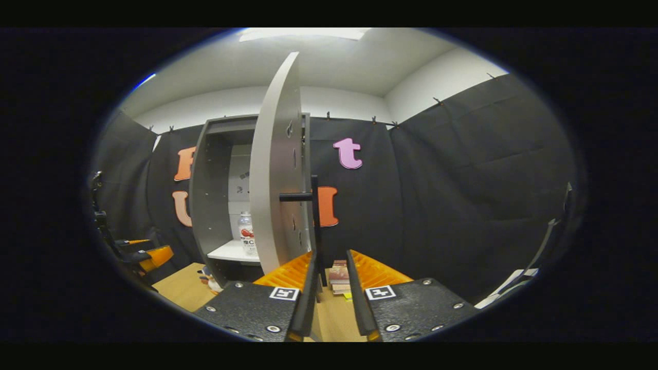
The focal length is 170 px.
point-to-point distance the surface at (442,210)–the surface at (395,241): 406 millimeters.
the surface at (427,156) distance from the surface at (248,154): 1081 millimeters.
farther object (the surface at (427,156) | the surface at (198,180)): The surface at (427,156).
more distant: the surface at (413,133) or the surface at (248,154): The surface at (413,133).
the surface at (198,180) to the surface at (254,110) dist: 1373 millimeters.
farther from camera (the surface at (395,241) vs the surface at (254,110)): The surface at (254,110).
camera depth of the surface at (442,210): 797 millimeters.
